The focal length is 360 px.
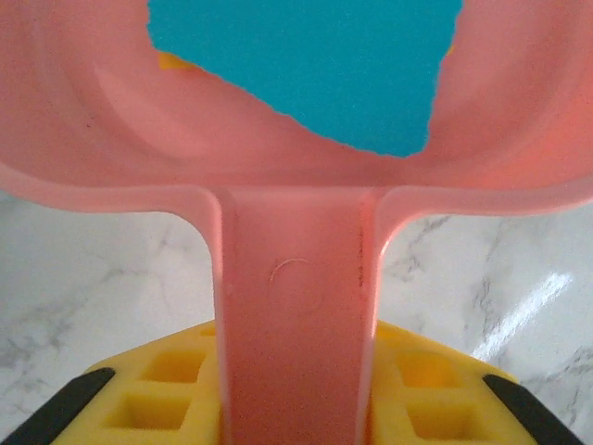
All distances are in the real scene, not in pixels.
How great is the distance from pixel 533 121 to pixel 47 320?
30.8 cm

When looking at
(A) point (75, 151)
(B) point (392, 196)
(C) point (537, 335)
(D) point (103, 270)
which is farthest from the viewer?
(D) point (103, 270)

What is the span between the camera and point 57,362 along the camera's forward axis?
0.258 meters

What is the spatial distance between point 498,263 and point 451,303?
4.1 cm

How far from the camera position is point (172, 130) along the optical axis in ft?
0.291

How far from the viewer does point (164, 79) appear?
87mm

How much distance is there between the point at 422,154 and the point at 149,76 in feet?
0.229

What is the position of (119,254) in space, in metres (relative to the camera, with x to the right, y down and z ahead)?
(-0.126, 0.024, 0.258)

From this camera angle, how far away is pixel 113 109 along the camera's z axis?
89 mm

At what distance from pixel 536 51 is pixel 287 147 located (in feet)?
0.203

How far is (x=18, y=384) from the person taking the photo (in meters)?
0.259

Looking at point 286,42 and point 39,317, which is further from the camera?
point 39,317

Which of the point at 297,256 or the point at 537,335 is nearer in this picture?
the point at 297,256

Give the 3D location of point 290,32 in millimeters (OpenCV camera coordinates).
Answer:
(-1, -44, 84)

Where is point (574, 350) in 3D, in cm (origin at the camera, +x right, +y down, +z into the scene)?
(18.1, 8.4, 23.3)

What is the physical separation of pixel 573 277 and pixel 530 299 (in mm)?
31

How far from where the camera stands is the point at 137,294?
256 mm

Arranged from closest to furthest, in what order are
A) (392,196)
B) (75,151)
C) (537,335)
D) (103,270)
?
(392,196) → (75,151) → (537,335) → (103,270)

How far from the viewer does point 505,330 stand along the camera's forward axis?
9.34 inches

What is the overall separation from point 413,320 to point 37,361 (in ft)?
0.879

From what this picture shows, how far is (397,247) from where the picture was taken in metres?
0.244

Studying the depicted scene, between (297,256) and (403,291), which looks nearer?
(297,256)

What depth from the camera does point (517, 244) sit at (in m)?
0.239
